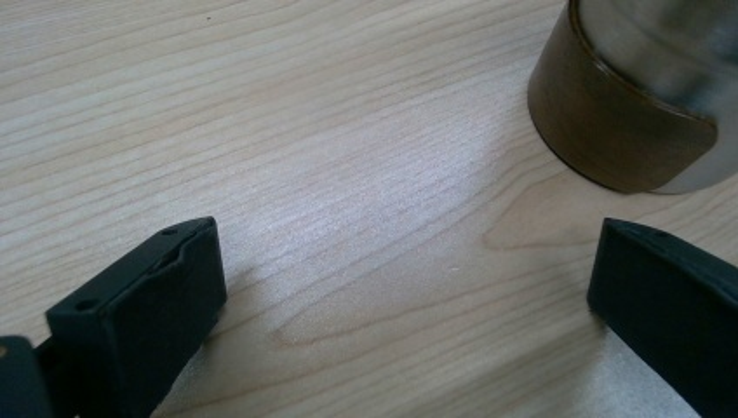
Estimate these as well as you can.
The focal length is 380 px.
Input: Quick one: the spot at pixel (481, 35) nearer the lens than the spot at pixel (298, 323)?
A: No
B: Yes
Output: A: No
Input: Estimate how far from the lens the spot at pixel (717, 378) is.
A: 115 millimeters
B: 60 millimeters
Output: B: 60 millimeters
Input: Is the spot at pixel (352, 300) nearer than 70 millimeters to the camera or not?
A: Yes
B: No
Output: B: No
